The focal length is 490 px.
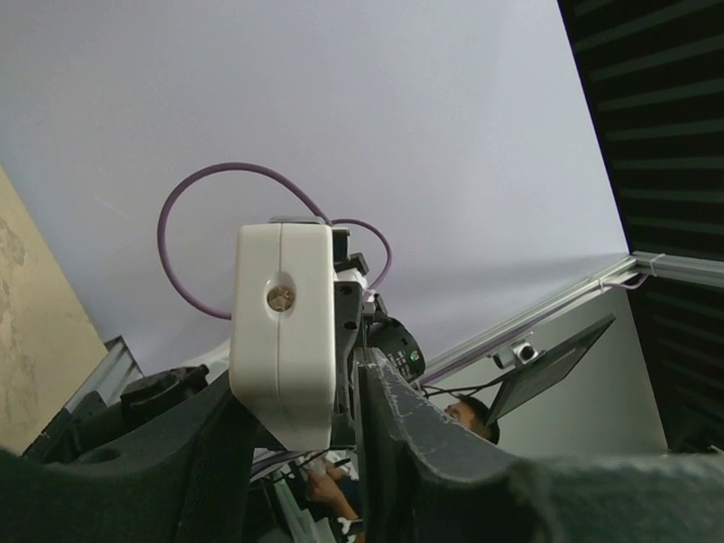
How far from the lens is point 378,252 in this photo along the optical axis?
0.846m

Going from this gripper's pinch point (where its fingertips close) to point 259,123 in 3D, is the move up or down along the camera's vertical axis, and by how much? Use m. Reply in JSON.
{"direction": "up", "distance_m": 0.259}

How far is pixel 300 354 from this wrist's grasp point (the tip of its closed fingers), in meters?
0.055

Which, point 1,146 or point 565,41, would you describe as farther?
point 565,41

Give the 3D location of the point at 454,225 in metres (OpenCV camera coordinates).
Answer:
(0.162, -0.081, 0.870)

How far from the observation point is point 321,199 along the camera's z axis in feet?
2.645

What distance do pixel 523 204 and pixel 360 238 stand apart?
30.9 centimetres

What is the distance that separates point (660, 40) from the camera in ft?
7.096

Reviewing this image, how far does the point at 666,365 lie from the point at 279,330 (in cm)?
329.1

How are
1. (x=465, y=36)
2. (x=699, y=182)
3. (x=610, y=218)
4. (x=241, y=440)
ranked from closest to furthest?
(x=241, y=440), (x=465, y=36), (x=610, y=218), (x=699, y=182)

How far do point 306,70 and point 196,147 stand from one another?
0.211 meters

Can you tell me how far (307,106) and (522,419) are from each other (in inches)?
97.89

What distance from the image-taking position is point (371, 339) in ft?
1.275

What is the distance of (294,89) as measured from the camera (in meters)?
0.767

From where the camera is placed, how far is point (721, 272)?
84.1cm

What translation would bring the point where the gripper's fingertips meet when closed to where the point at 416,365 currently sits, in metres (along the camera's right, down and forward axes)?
(0.057, 0.049, 0.237)

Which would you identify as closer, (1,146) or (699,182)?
(1,146)

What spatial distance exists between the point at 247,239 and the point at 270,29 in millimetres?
750

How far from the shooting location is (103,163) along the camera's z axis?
0.718 meters

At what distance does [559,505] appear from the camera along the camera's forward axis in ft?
0.120

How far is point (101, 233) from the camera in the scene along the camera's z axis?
0.734 metres

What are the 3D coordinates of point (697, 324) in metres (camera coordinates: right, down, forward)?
(1.722, 0.271, 2.556)

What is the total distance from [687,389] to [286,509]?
264.8 cm

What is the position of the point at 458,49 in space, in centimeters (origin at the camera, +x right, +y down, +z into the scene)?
(16.0, -37.0, 81.8)

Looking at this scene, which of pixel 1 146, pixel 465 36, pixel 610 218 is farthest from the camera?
pixel 610 218

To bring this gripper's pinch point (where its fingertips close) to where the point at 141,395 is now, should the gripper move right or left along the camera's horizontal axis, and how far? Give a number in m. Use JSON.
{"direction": "left", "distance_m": 0.208}

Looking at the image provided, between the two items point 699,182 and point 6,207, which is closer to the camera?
point 6,207
